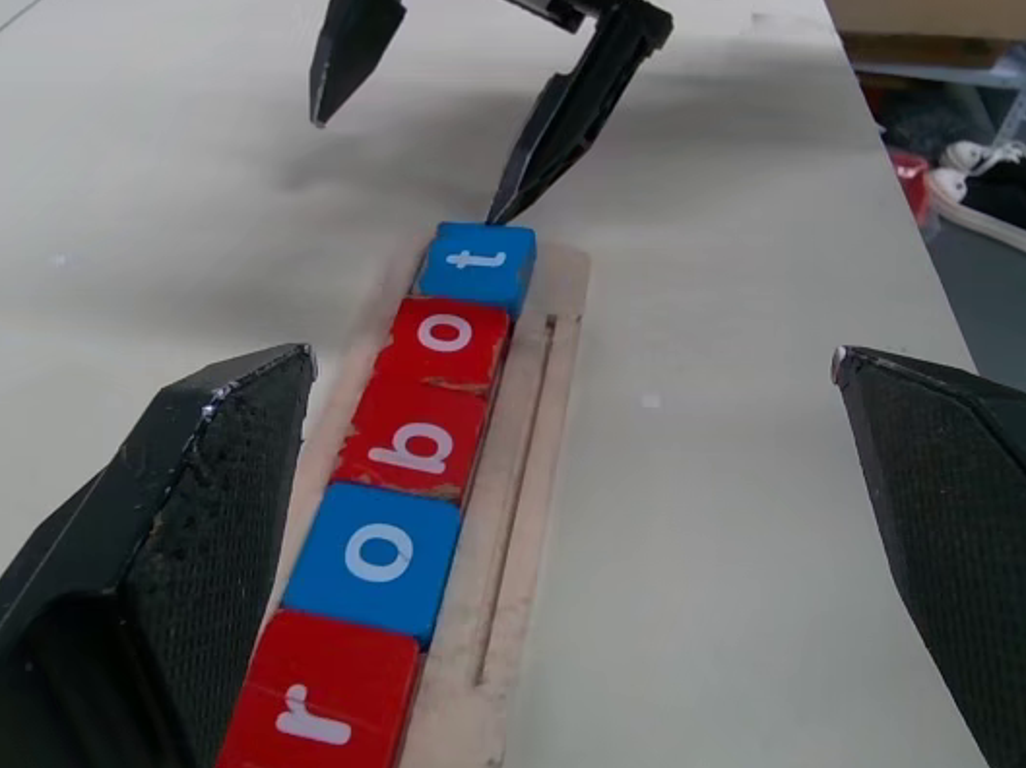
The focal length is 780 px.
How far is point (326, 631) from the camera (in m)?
0.144
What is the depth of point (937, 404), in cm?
8.0
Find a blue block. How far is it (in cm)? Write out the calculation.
Location: (379, 547)
Endpoints: (307, 539), (445, 577)
Size in pixels = sqrt((445 - 307)^2 + (577 - 539)^2) = 143 px
Physical size ≈ 2.9 cm
Distance = focal length * physical size / size in pixels = 780 * 2.9 / 143 = 15.8 cm
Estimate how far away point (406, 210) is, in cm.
25.5
